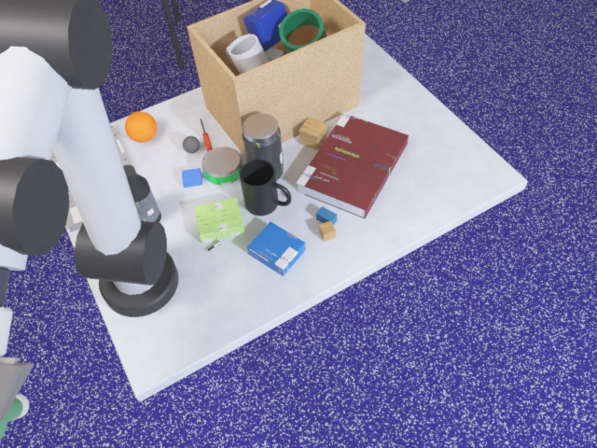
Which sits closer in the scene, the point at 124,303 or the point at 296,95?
the point at 124,303

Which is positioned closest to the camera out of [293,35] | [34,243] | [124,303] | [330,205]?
[34,243]

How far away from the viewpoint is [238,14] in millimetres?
1143

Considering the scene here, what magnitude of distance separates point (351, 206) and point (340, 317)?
83.1 cm

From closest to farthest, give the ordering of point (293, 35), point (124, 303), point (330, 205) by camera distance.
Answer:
1. point (124, 303)
2. point (330, 205)
3. point (293, 35)

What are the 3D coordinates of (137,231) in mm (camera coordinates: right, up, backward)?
(-258, -11, -875)

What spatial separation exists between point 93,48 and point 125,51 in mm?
2226

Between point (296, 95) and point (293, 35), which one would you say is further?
point (293, 35)

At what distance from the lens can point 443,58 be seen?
2.58 metres

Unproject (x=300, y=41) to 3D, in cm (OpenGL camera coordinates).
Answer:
(0.6, 43.3, -129.3)

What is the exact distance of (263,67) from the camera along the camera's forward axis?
1.02m

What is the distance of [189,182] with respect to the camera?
1.14 m

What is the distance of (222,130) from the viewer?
4.070 feet

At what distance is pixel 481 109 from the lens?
237.2 cm

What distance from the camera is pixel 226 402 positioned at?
168.2cm

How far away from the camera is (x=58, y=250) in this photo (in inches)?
79.88

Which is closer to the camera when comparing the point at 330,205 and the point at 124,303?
the point at 124,303

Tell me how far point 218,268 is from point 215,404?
0.81m

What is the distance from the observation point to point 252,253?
1029 mm

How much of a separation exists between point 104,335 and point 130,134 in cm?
89.9

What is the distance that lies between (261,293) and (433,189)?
416mm

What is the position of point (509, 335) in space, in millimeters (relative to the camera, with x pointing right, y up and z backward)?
(688, -363, -1774)

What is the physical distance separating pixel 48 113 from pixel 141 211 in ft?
1.45
